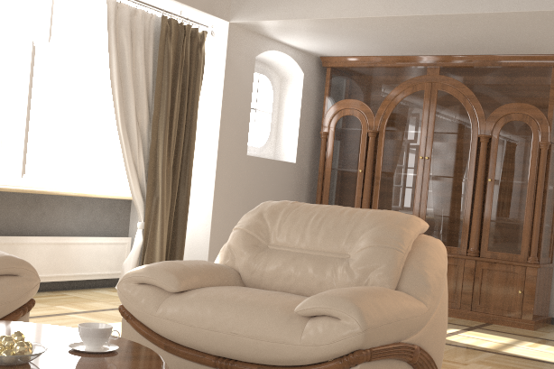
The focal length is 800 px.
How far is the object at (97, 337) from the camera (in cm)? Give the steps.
Edge pixels: (78, 330), (113, 330)
True span ≈ 10.7 cm
Apparent span = 113 - 78 = 35 px
Distance = focal length · true span / apparent span = 800 · 10.7 / 35 = 244.6 cm
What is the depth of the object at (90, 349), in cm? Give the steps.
Edge pixels: (68, 346), (118, 348)
True span ≈ 15.5 cm
Apparent span = √((118 - 68)² + (348 - 346)²) = 50 px
Distance = focal length · true span / apparent span = 800 · 15.5 / 50 = 248.0 cm
